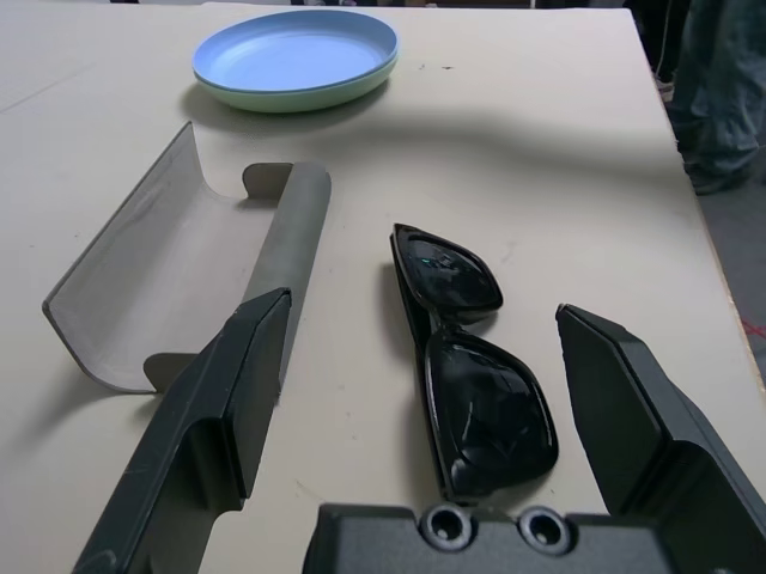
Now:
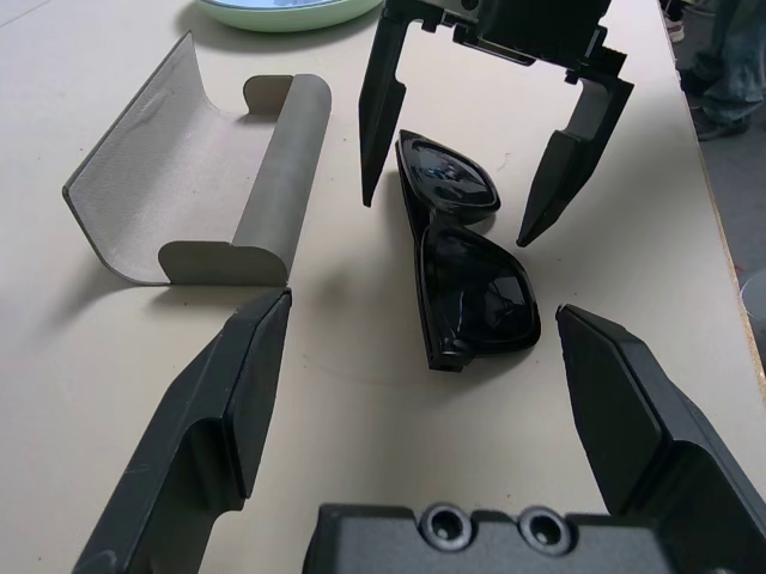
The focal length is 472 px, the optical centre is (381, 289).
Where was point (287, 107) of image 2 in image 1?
[287, 195]
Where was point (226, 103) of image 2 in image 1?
[226, 188]
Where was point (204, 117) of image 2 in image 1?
[201, 204]
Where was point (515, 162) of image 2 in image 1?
[520, 253]
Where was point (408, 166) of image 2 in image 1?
[405, 262]
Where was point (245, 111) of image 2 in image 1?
[245, 196]
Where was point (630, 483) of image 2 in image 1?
on the gripper
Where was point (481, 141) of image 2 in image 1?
[485, 227]
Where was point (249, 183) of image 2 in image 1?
[245, 275]
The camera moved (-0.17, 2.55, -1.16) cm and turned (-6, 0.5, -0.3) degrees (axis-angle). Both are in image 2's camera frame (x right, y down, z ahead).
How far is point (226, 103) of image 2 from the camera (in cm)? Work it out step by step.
Match in image 1: (226, 188)
Lens distortion: small
Corrected for the turn = (226, 188) rotated by (6, -0.5, 0.3) degrees = (218, 134)
Shift in y = 134 - 103 = 31 px
Pixels from centre = 134 - 289 = -155 px
Depth = (focal length × move down - pixels from centre × move ahead) / shift = (472 × 2.55 - (-155) × (-1.16)) / 31 = (1203.6 - 179.8) / 31 = 1023.8 / 31 = 33.0 cm
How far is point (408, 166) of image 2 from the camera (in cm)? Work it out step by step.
Match in image 1: (405, 262)
Lens distortion: small
Corrected for the turn = (405, 262) rotated by (6, -0.5, 0.3) degrees = (401, 212)
Shift in y = 212 - 166 = 46 px
Pixels from centre = 212 - 289 = -77 px
Depth = (focal length × move down - pixels from centre × move ahead) / shift = (472 × 2.55 - (-77) × (-1.16)) / 46 = (1203.6 - 89.32) / 46 = 1114.28 / 46 = 24.2 cm
